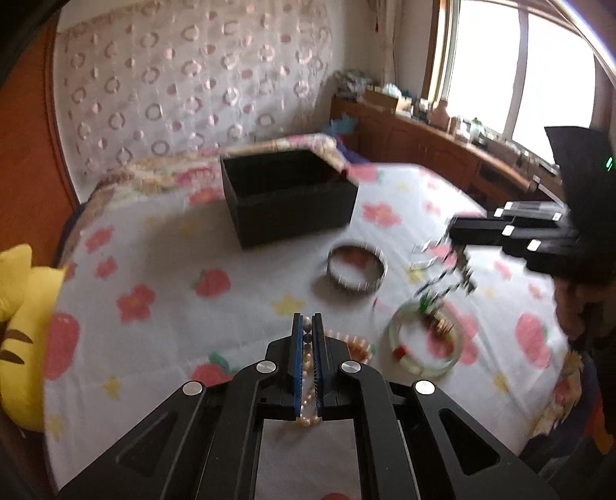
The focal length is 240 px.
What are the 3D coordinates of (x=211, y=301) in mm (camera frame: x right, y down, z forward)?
(-81, 33, 187)

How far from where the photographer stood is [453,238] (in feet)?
0.513

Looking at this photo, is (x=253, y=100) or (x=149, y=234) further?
(x=253, y=100)

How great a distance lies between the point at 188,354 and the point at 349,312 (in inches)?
5.22

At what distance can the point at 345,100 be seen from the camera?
175.7 cm

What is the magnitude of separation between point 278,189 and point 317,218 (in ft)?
0.382

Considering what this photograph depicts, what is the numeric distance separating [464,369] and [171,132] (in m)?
2.125

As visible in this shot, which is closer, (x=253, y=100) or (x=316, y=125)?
(x=253, y=100)

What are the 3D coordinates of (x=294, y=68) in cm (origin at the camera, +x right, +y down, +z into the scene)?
(-11.5, -163.8, 151.4)

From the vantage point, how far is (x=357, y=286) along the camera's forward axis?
0.651 feet

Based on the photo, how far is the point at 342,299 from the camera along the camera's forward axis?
0.200 metres

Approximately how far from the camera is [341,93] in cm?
181.2

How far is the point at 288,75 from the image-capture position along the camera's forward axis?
155.2 centimetres

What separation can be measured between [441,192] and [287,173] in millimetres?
294

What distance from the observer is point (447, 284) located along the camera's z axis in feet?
0.728

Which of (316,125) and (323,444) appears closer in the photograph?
(323,444)

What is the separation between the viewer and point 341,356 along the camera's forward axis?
0.286ft
